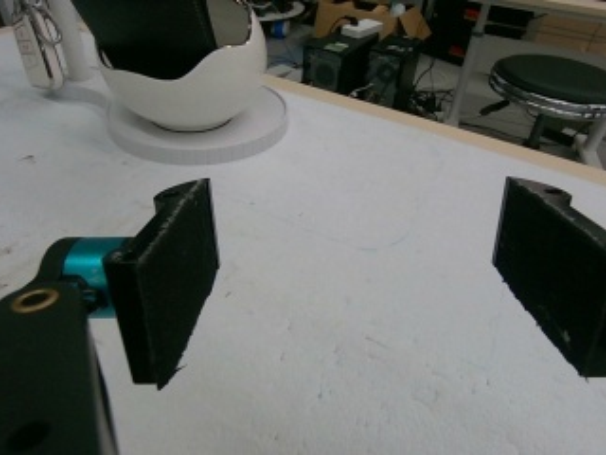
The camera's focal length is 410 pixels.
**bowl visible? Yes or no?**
Yes.

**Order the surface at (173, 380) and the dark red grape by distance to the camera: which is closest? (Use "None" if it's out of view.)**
None

